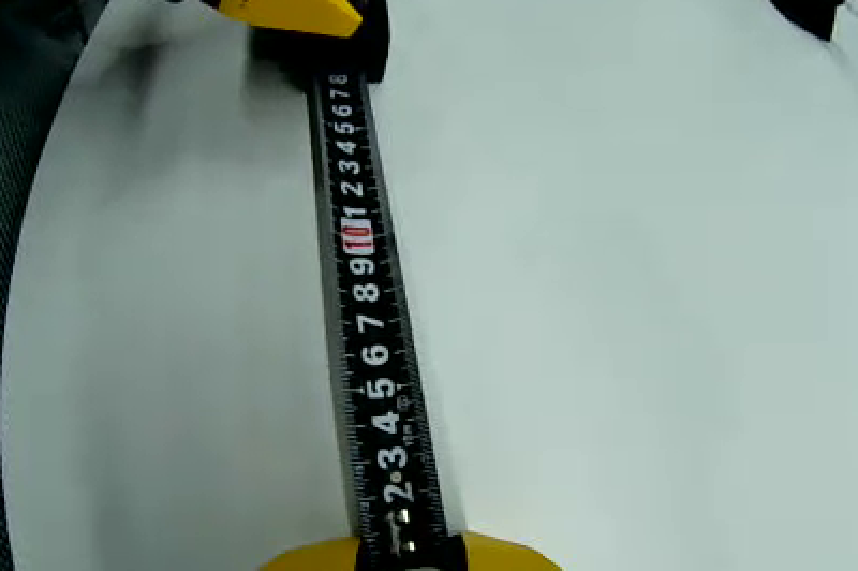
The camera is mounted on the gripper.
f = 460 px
Q: Estimate depth: the tape measure. Tell me briefly.
A: Approximately 11.6 centimeters.
Q: Please work out how wide the tape measure is. Tell me briefly.
A: Close to 2.3 centimeters.
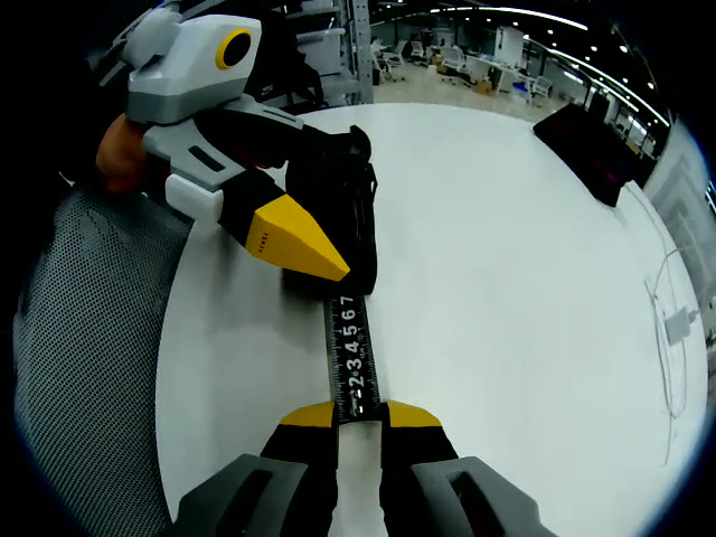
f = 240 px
Q: Estimate depth: the tape measure. Tell me briefly.
A: Approximately 11.2 centimeters.
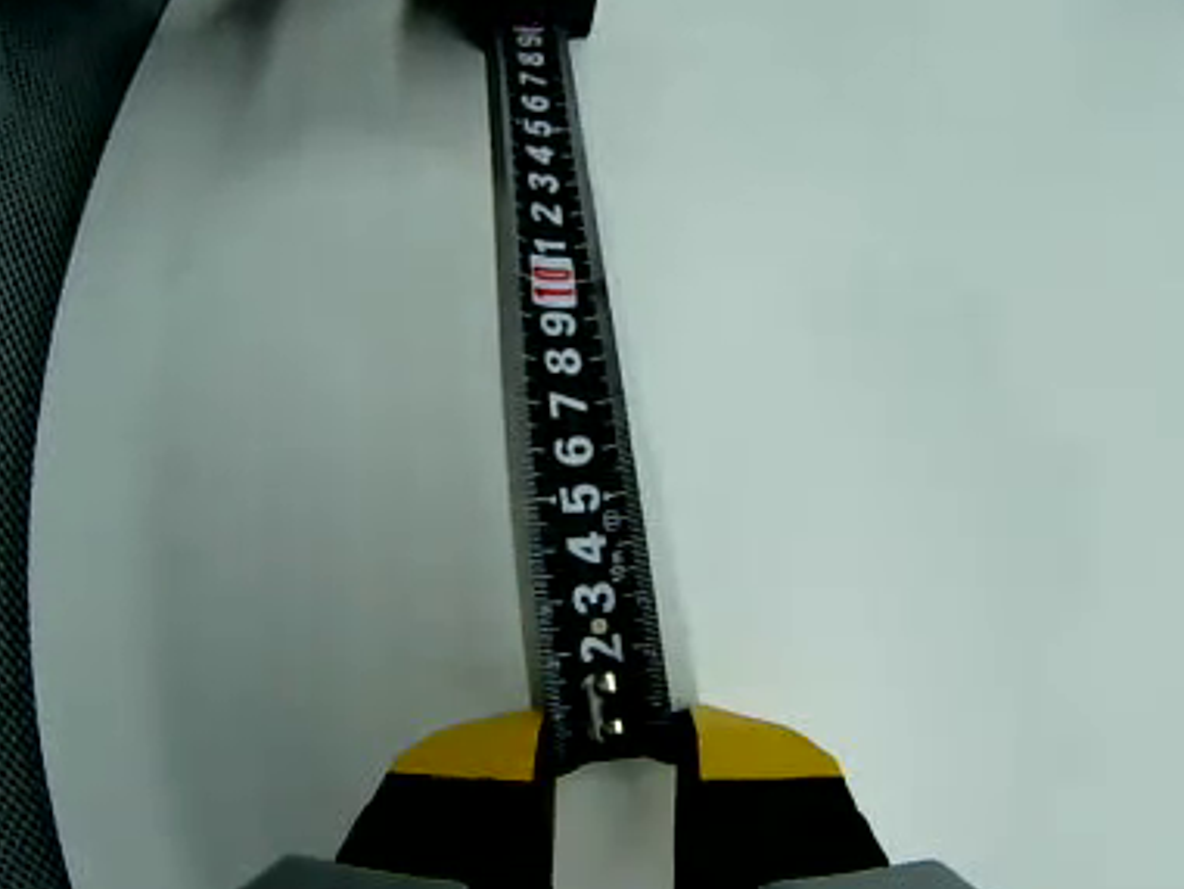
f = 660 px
Q: Estimate depth: the tape measure. Tell me briefly.
A: Approximately 11.9 centimeters.
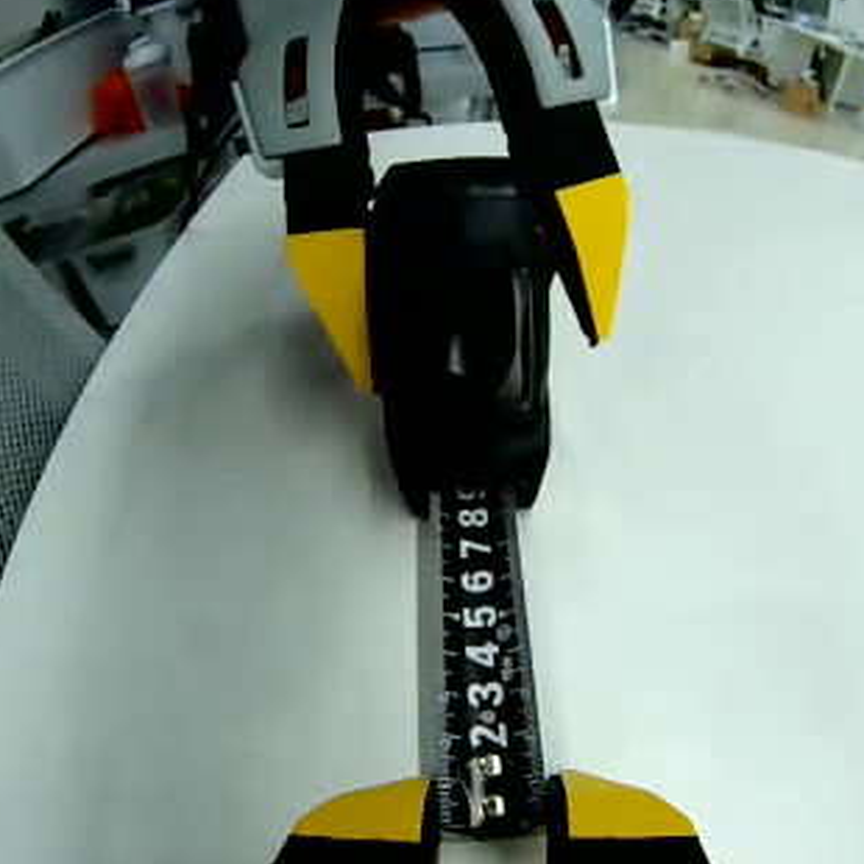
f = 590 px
Q: Estimate depth: the tape measure. Tell me briefly.
A: Approximately 12.8 centimeters.
